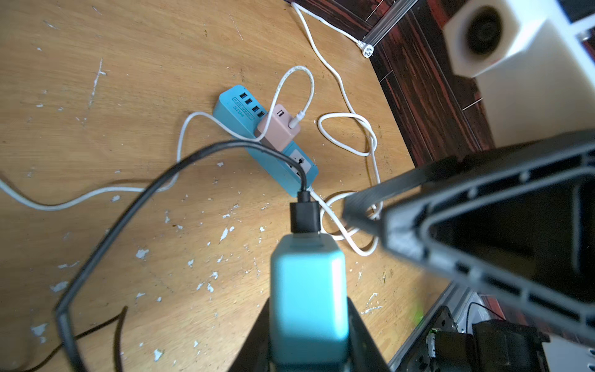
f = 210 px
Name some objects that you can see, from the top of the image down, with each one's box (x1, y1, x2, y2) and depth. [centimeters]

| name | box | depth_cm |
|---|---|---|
| white power plug | [361, 44, 374, 58] | 65.5 |
| blue power strip | [213, 85, 319, 197] | 26.4 |
| pink charger | [254, 104, 301, 152] | 24.5 |

